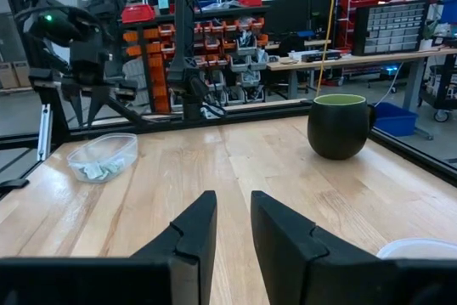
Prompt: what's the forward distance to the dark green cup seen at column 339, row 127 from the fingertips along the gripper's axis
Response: roughly 35.3 cm

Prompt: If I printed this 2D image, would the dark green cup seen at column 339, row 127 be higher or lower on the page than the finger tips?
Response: higher

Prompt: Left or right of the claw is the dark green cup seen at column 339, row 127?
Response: right

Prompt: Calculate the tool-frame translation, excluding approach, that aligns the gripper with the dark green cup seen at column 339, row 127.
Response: right 21.4 cm; down 6.3 cm

